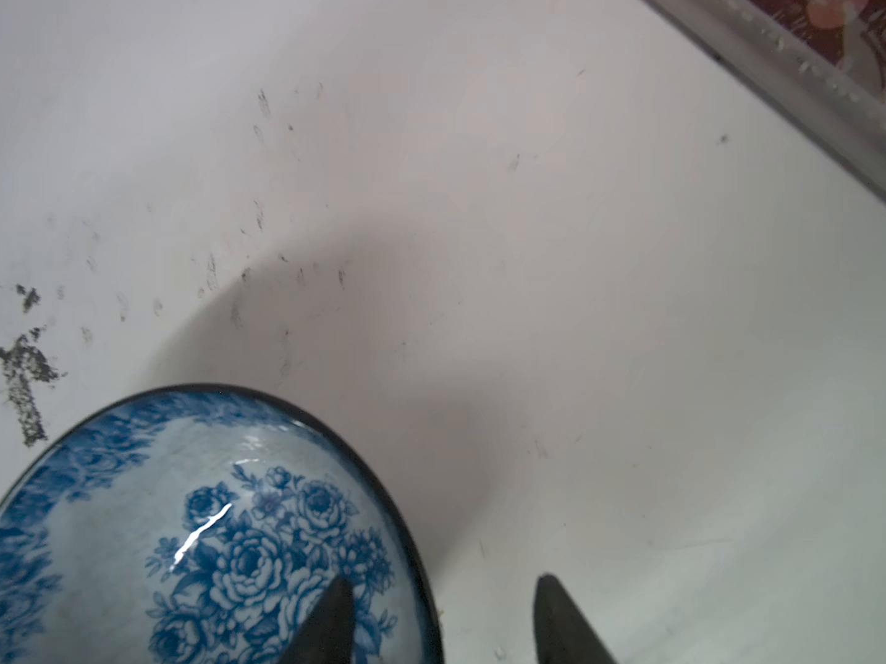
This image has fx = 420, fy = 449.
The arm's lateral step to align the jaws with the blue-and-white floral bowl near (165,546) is 8.5 cm left.
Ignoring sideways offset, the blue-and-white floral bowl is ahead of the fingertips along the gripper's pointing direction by 2.9 cm.
